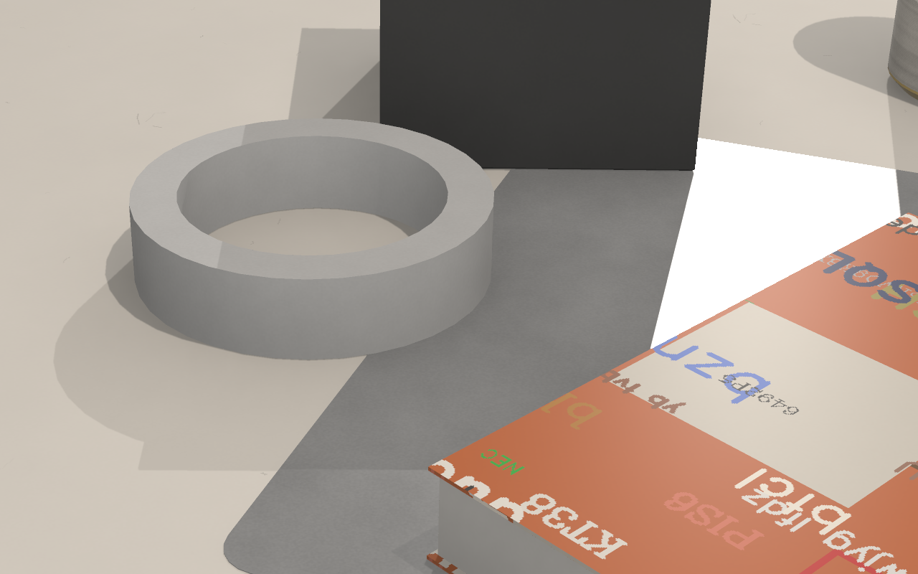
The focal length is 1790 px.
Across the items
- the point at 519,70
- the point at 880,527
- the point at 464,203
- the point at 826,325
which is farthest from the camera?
the point at 519,70

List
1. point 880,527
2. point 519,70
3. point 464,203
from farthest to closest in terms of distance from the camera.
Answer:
point 519,70 > point 464,203 > point 880,527

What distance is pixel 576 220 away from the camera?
0.55 meters

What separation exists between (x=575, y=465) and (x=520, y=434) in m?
0.02

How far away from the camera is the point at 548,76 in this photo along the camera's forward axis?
22.04 inches

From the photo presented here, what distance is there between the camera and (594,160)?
574 mm

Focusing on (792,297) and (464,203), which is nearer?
(792,297)

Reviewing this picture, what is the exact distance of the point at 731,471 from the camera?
387 mm

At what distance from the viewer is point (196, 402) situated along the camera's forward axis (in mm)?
452

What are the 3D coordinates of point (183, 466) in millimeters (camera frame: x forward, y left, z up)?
(427, 66, -43)

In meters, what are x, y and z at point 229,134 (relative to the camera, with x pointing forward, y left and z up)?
(0.536, 0.069, 0.046)

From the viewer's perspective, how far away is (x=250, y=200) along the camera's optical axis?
540 millimetres

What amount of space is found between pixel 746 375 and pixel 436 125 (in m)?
0.18

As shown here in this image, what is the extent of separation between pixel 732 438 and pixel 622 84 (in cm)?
19.0

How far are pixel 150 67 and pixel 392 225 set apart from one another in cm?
15.1

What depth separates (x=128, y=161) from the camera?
0.57 m

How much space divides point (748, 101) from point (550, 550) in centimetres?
29.9

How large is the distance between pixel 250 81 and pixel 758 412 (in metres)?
0.29

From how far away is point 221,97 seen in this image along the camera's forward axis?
0.62m

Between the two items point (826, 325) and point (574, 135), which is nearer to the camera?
point (826, 325)

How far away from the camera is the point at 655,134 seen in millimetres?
570

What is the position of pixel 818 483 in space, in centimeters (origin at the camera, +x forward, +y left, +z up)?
(38.4, -7.7, -4.2)

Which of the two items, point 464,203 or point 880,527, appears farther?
point 464,203
